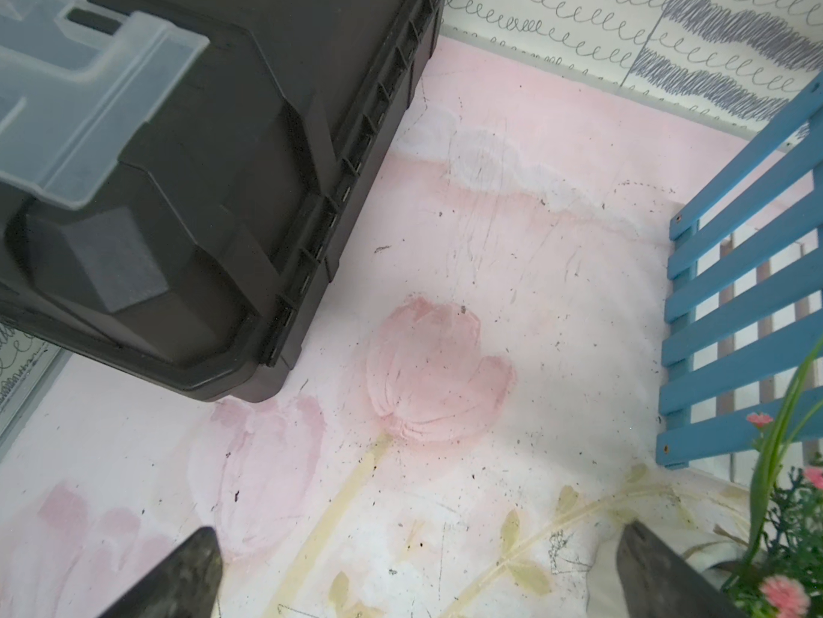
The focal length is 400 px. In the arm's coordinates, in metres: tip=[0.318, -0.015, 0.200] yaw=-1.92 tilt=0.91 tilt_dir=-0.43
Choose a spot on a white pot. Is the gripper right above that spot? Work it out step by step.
White pot: pixel (701, 548)
Where the gripper would land: (393, 529)
Offset right in the picture: about 0.155 m
Offset up in the picture: about -0.008 m
Picture right, in the arm's axes = (cos(yaw), sin(yaw)) = (cos(-1.92), sin(-1.92)) = (-0.342, -0.940)
Picture up, in the arm's axes = (-sin(yaw), cos(yaw)) = (0.940, -0.342)
Move = offset right * picture right + offset up * picture up = 0.155 * (-0.342, -0.940) + (-0.008) * (0.940, -0.342) = (-0.061, -0.143) m
Goal = tip + move = (0.318, -0.015) + (-0.061, -0.143) = (0.257, -0.158) m
Length of the move = sqrt((-0.061)^2 + (-0.143)^2) = 0.155 m
Lined up (within 0.02 m)? 0.155 >= 0.02, so no
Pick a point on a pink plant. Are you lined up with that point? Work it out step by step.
Pink plant: pixel (786, 596)
Where the gripper would land: (393, 529)
Offset right in the picture: about 0.111 m
Offset up in the picture: about -0.015 m
Picture right, in the arm's axes = (cos(yaw), sin(yaw)) = (cos(-1.92), sin(-1.92)) = (-0.342, -0.940)
Picture up, in the arm's axes = (-sin(yaw), cos(yaw)) = (0.940, -0.342)
Move = offset right * picture right + offset up * picture up = 0.111 * (-0.342, -0.940) + (-0.015) * (0.940, -0.342) = (-0.052, -0.099) m
Goal = tip + move = (0.318, -0.015) + (-0.052, -0.099) = (0.266, -0.114) m
Length of the move = sqrt((-0.052)^2 + (-0.099)^2) = 0.112 m
Lined up (within 0.02 m)? 0.112 >= 0.02, so no
